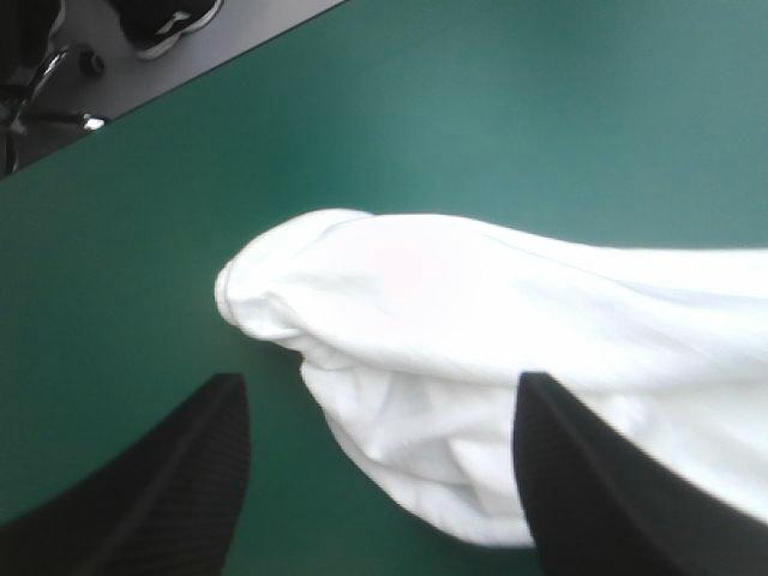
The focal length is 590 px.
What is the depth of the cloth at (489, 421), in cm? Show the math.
Real size ≈ 14.5 cm
Edges: (483, 543), (500, 227)
Size in the image = √((500 − 483)² + (543 − 227)²) = 316 px
Distance = focal length × real size ÷ size in the image = 590 × 14.5 ÷ 316 = 27.1 cm
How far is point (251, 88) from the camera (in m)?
0.38
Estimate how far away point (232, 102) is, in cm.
37.8
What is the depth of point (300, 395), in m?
0.31
